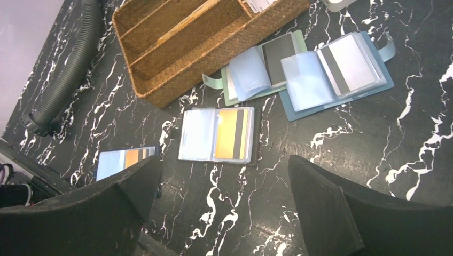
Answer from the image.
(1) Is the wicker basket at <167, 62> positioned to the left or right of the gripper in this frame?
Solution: Left.
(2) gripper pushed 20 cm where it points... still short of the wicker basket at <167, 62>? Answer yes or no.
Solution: Yes
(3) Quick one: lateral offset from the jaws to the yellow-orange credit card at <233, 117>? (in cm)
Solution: Just about 1.6 cm to the right.
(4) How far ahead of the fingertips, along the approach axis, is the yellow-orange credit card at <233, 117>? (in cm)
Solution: It's 19.5 cm.
